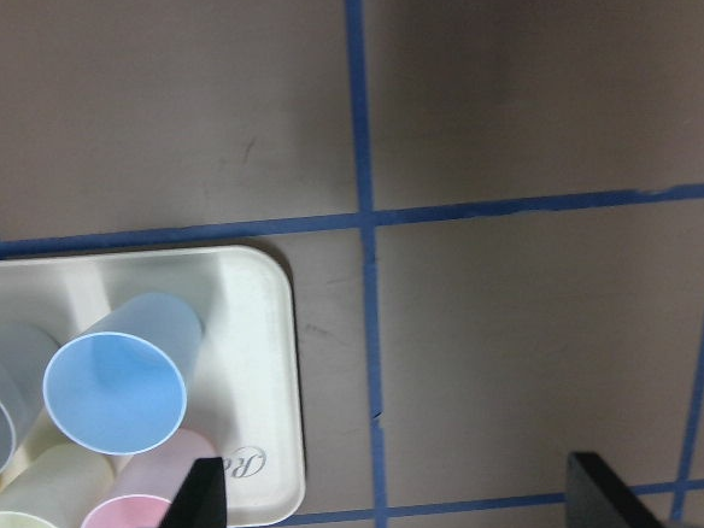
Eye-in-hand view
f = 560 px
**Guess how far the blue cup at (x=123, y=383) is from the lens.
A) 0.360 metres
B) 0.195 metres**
A) 0.360 metres

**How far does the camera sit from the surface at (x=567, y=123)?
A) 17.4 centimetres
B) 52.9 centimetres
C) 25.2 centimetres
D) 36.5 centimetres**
D) 36.5 centimetres

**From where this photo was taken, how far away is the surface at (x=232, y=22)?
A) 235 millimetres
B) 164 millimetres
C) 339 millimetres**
C) 339 millimetres

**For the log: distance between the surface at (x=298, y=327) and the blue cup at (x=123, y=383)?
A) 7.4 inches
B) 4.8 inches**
B) 4.8 inches

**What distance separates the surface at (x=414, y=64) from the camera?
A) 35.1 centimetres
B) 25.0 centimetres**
A) 35.1 centimetres

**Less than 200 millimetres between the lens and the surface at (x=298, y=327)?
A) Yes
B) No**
B) No

